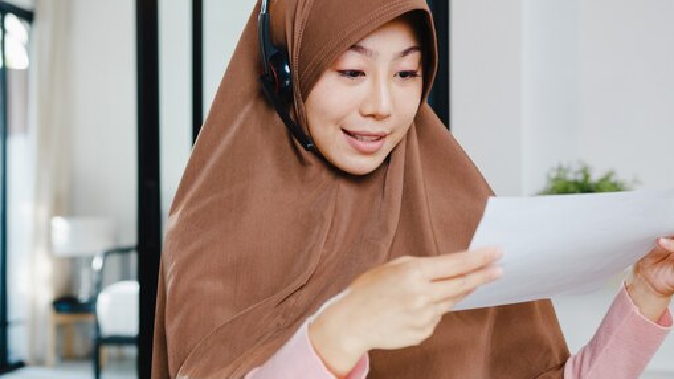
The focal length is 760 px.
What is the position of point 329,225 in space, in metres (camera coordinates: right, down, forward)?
(-0.01, 0.04, 0.91)

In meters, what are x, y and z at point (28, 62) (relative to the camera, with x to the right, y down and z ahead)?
(-2.12, -0.87, 5.25)

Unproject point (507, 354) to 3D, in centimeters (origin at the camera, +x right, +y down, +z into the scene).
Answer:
(22, 21, 98)

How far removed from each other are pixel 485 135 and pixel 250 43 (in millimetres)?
1157

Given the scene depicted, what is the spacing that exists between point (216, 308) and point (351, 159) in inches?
9.1

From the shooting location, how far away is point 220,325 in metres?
0.84

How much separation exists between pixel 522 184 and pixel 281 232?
1266 mm

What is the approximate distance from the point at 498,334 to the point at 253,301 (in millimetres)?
324

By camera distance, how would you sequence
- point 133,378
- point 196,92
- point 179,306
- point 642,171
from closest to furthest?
point 179,306, point 196,92, point 642,171, point 133,378

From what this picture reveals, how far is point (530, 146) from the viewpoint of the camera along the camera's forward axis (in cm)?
244

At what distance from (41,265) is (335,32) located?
4836 millimetres

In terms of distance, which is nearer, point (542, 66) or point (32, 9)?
point (542, 66)

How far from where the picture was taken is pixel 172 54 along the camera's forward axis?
7.00 ft

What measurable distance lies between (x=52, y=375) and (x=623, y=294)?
4.71 metres

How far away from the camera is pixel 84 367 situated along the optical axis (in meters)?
5.16

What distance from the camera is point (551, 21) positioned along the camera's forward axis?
8.42ft

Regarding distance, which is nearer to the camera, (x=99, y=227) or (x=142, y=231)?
(x=142, y=231)

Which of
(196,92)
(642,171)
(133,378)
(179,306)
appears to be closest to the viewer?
(179,306)

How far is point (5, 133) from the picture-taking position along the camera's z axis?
514cm

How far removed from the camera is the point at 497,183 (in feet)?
6.69

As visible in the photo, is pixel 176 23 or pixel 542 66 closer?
pixel 176 23

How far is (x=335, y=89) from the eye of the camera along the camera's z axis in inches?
34.2

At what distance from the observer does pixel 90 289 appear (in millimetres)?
5416
